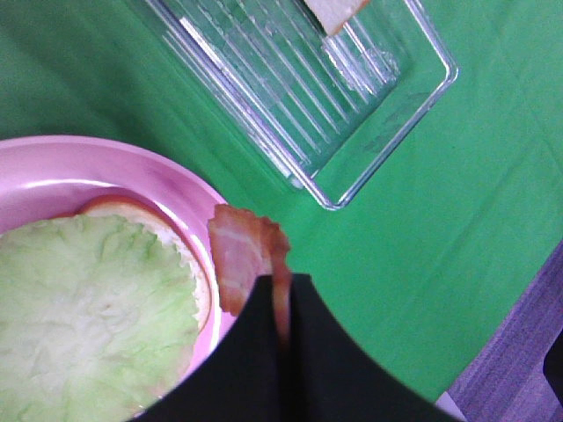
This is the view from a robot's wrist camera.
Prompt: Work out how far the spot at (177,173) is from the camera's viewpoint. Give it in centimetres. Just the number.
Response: 22.8

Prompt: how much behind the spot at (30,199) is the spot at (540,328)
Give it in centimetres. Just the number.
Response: 131.5

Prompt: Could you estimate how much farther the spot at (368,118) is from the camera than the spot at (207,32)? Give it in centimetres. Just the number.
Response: 5.6

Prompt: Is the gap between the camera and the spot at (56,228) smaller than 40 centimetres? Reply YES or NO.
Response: YES

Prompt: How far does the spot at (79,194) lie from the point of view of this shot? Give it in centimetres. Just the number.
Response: 22.7

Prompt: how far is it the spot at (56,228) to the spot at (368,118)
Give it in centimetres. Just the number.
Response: 21.6

